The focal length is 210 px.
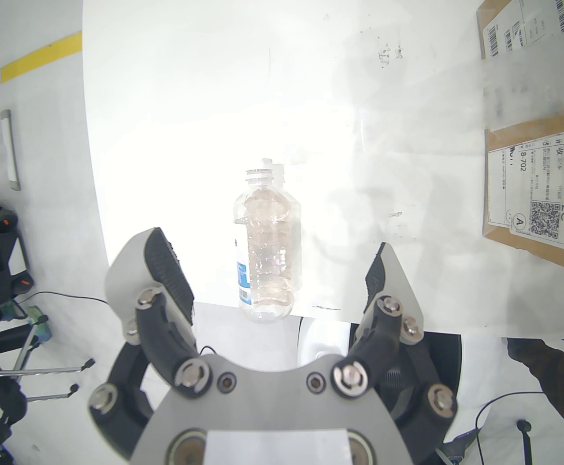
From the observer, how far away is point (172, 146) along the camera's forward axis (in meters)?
0.28

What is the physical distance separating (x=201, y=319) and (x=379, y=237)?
1.12 metres

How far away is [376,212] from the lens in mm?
243

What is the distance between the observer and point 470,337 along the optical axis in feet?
1.68

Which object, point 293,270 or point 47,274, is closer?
point 293,270

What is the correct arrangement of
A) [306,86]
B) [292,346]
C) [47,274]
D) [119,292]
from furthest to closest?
[47,274]
[292,346]
[306,86]
[119,292]

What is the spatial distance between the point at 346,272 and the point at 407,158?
0.15 meters

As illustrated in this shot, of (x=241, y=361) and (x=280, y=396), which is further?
(x=241, y=361)

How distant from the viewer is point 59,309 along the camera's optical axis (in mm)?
1338

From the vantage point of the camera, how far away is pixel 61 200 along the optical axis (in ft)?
3.68

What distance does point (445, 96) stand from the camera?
201 mm

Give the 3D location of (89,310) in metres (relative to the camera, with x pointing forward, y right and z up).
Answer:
(1.269, -1.175, -0.483)

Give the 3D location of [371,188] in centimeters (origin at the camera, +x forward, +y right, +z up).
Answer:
(23.8, 11.1, 5.3)

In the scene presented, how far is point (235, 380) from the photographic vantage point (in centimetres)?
5.7

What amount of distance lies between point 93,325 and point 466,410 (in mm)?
1893

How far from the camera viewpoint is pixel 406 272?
251 mm

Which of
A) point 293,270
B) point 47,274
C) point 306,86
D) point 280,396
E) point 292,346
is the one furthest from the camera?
point 47,274

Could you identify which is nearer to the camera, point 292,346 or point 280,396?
point 280,396

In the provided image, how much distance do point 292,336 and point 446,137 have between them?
3.404ft

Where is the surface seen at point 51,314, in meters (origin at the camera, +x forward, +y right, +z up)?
(1.370, -1.577, -0.567)

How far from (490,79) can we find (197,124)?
0.32 metres

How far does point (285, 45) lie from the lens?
22.0 centimetres

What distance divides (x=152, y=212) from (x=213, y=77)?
0.650 ft
